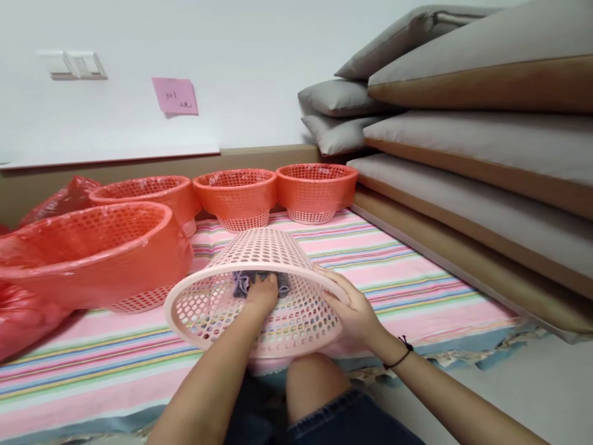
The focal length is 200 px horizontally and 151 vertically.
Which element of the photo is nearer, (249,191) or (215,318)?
(215,318)

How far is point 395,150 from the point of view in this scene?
2.089 feet

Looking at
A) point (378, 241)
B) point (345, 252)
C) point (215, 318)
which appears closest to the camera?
point (215, 318)

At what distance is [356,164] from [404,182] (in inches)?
9.02

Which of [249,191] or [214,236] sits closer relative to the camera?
[249,191]

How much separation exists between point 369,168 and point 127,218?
31.63 inches

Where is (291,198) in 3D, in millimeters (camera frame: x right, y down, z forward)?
(-24, -119, 750)

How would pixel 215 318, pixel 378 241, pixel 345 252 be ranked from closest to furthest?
1. pixel 215 318
2. pixel 345 252
3. pixel 378 241

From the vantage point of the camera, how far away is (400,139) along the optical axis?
59.0cm

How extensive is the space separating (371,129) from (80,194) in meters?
1.003

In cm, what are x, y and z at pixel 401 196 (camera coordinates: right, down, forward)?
(31.2, -10.4, 65.9)

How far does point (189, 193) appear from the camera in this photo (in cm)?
61.2

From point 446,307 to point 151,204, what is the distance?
2.539ft

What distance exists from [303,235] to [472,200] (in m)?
0.467

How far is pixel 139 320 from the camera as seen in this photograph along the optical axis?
1.317ft

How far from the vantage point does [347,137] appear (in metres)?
0.767

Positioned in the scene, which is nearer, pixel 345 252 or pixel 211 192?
pixel 211 192

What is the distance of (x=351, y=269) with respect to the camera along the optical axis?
1.953ft

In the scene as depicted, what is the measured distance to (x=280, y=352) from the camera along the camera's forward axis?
0.377 metres

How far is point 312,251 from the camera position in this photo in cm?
67.1

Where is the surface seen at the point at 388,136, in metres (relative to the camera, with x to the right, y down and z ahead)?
(0.257, -0.330, 0.617)

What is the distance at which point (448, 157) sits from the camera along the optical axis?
1.592ft

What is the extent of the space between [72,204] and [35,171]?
52.1cm
